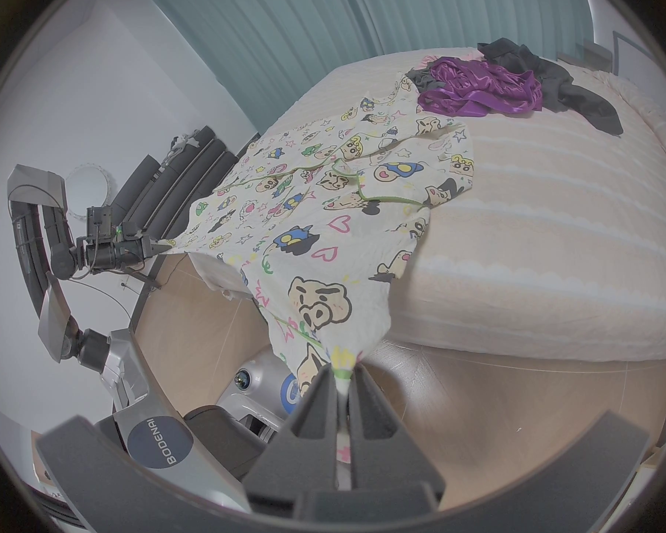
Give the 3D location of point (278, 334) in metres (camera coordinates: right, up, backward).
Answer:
(-0.039, -0.048, -0.129)

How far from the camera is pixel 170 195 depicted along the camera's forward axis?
1.333 meters

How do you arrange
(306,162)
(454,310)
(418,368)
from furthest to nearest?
(418,368) → (306,162) → (454,310)

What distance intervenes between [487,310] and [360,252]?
0.470ft

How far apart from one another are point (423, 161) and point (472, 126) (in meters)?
0.146

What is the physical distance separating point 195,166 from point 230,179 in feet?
5.308

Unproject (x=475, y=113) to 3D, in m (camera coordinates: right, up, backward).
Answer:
(0.257, 0.279, -0.233)

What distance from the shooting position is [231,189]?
40.0cm

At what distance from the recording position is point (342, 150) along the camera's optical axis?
0.931 ft

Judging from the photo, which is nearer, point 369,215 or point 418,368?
point 369,215

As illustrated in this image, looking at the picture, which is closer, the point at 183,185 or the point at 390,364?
the point at 390,364

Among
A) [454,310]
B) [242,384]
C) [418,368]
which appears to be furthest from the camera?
[418,368]

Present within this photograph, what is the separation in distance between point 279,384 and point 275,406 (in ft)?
0.153

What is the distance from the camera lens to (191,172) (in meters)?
1.453

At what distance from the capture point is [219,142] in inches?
63.66

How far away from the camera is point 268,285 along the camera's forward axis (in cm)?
14.0

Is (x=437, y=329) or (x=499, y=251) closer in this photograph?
(x=499, y=251)

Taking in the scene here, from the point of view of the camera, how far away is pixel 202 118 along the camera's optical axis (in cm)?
141.9

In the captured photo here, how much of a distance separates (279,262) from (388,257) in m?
0.086

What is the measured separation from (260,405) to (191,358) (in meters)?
0.829

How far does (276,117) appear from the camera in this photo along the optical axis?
5.773ft

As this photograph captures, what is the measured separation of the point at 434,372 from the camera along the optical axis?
0.458m

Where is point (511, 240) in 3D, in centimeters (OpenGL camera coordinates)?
(17.5, 2.6, -14.3)
